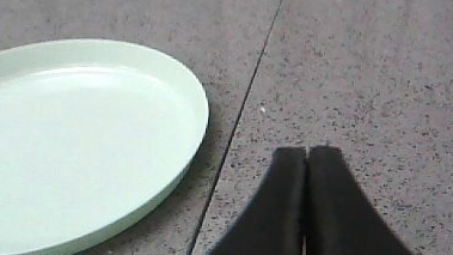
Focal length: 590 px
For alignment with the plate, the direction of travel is left.
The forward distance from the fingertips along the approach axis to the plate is 21 cm.
